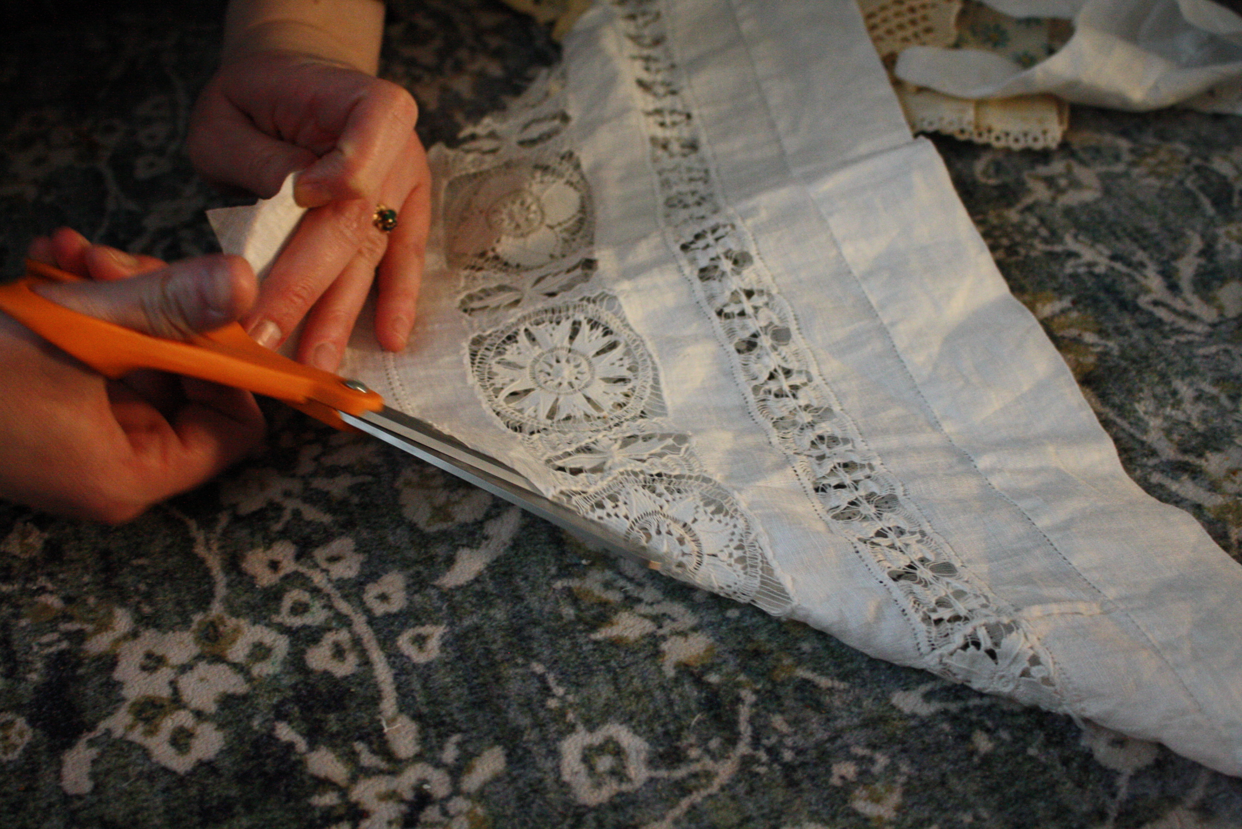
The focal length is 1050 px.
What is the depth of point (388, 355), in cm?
32.9
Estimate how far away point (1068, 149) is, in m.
0.414
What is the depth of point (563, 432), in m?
0.310
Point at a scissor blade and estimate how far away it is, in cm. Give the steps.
Location: (484, 474)
Endpoints: (340, 412), (649, 558)
Size in pixels = √((649 - 340)² + (558 - 412)²) = 342 px
True size ≈ 9.5 cm
Depth = focal length × true size / size in pixels = 1050 × 9.5 / 342 = 29.2 cm
